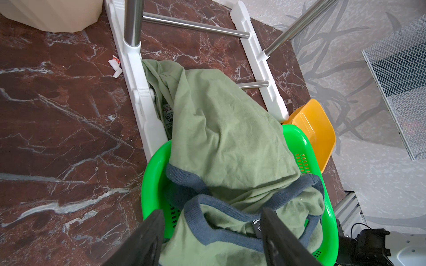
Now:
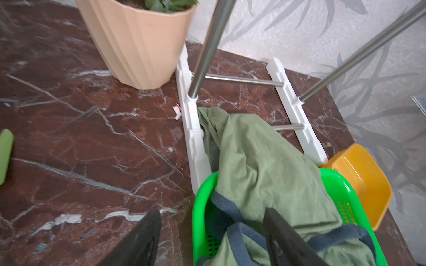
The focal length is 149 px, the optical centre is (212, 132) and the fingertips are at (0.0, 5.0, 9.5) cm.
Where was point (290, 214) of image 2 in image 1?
[254, 174]
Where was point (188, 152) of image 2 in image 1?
[136, 119]
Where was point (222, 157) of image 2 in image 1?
[176, 122]
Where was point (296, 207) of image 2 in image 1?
[260, 167]
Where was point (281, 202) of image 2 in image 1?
[245, 164]
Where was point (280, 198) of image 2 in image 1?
[244, 160]
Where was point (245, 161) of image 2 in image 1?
[206, 124]
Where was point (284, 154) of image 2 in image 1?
[248, 112]
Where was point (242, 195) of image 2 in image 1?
[203, 163]
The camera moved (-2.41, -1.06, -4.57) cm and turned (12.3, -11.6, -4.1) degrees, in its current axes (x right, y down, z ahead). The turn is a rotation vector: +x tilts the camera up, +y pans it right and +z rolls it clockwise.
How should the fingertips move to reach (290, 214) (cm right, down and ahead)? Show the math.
In image 1: (254, 174)
Lens distortion: small
Without the rotation = (254, 174) rotated by (-12.3, 11.6, 4.1) degrees = (290, 222)
Disparity in y = 222 - 214 = 8 px, too small to triangulate
Estimated depth ≈ 22.7 cm
Right of the camera ≈ 11.9 cm
Down from the camera ≈ 11.7 cm
From the fingertips = (right, down, depth) - fingertips = (11.9, 11.7, 22.7) - (0.0, 5.0, 9.5) = (11.9, 6.7, 13.2) cm
Between the fingers? no
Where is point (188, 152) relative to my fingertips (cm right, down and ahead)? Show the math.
In image 1: (136, 119)
Lens distortion: small
Without the rotation = (136, 119) rotated by (-12.3, 11.6, 4.1) degrees = (171, 147)
Disparity in x = 171 - 188 = -17 px
Pixels from centre = 171 - 212 = -41 px
Depth = (focal length · move right - pixels from centre · move ahead) / disparity = (149 · (-2.41) - (-41) · (-4.57)) / (-17) = (-359.09 - 187.37) / (-17) = -546.46 / (-17) = 32.1 cm
Right of the camera ≈ -5.2 cm
Down from the camera ≈ 4.1 cm
From the fingertips = (right, down, depth) - fingertips = (-5.2, 4.1, 32.1) - (0.0, 5.0, 9.5) = (-5.2, -0.9, 22.6) cm
Between the fingers? no
